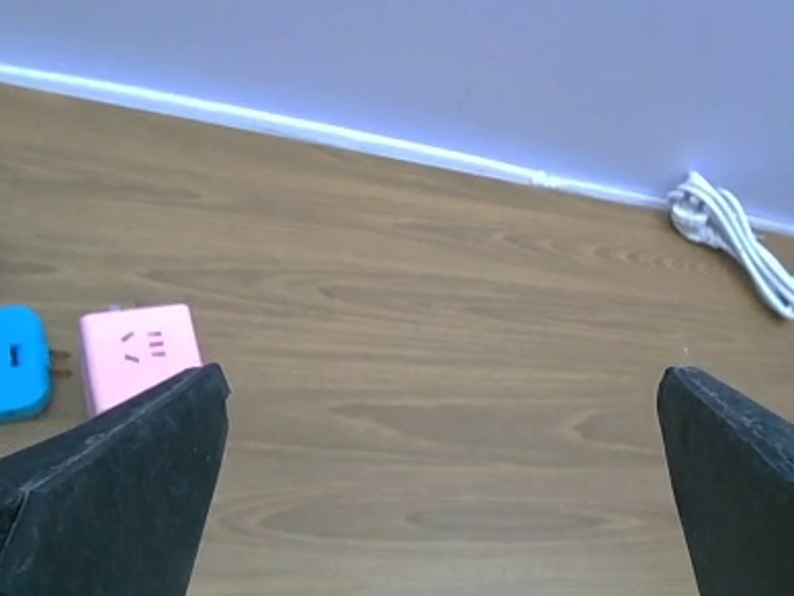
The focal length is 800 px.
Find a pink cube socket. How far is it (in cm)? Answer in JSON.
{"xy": [134, 349], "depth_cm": 44.3}
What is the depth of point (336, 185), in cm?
64.0
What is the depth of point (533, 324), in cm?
64.7
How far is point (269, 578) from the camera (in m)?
0.466
